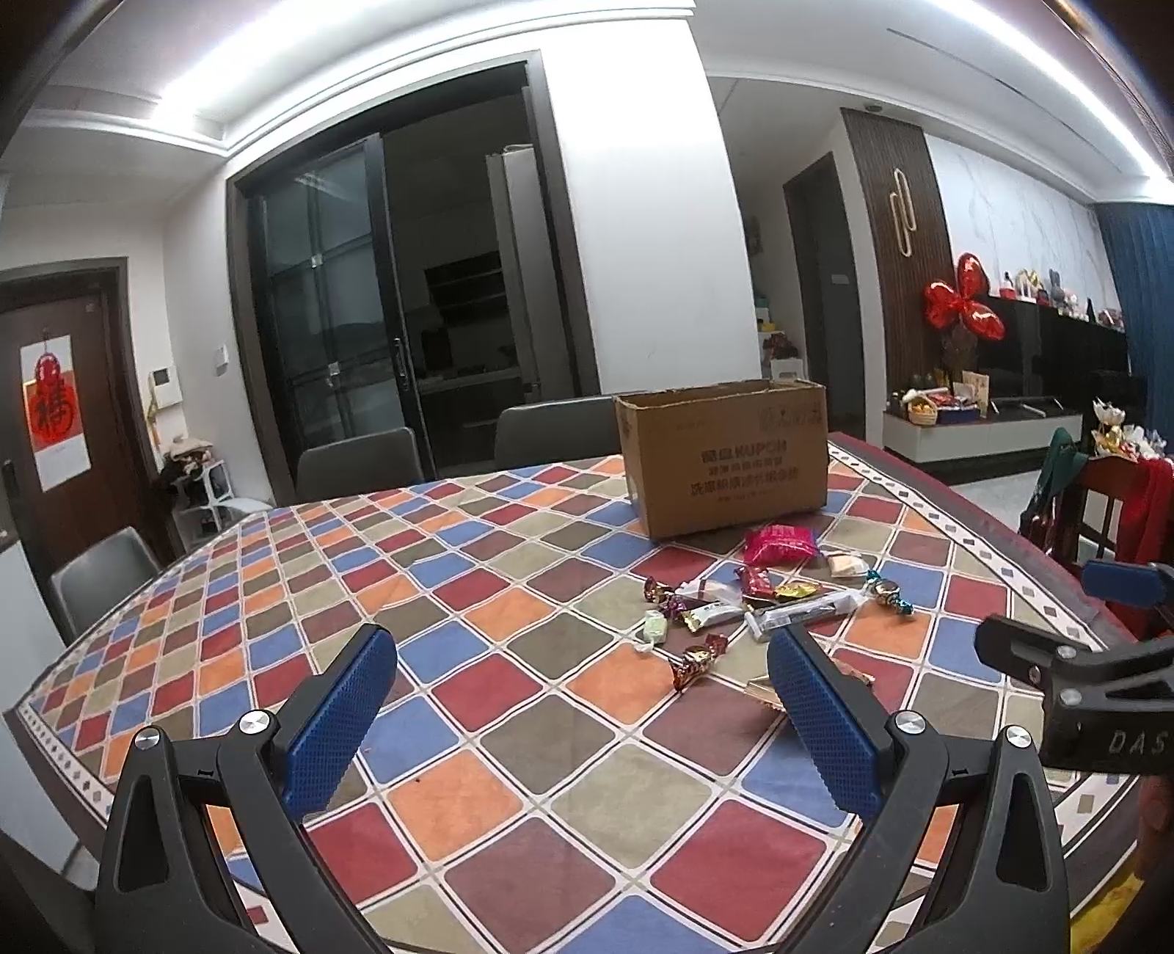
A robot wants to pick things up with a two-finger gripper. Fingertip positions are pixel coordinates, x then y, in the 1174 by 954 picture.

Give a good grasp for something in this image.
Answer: [[674, 656], [725, 671]]

